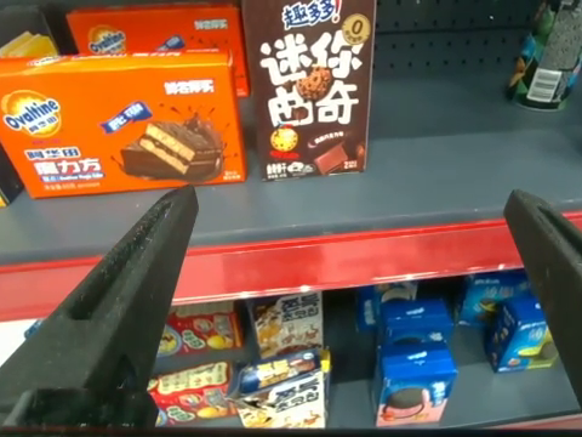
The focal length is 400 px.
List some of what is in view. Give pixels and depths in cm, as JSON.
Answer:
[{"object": "brown cookie box", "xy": [311, 89], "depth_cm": 29.7}]

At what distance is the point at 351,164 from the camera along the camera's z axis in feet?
1.131

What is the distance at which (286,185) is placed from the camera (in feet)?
1.108

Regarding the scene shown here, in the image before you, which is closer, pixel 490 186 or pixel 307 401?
pixel 490 186

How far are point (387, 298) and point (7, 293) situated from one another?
51.0 cm

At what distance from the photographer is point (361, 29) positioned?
10.93 inches

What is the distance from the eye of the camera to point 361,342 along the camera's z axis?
2.188ft

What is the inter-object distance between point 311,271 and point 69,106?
8.02 inches

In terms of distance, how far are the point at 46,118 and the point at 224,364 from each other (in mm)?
396

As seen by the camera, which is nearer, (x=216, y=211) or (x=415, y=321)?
(x=216, y=211)

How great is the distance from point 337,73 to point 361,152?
0.072m

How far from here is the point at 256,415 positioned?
49.2 centimetres

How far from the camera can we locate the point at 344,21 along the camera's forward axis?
0.272m

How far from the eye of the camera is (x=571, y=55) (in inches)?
15.56

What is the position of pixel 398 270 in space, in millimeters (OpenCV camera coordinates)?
(83, 39, 307)

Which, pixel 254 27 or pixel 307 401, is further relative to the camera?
pixel 307 401

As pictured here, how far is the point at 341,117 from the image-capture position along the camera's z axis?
12.43 inches

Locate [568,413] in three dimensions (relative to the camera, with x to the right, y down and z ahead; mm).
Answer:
(408, 287, 562)
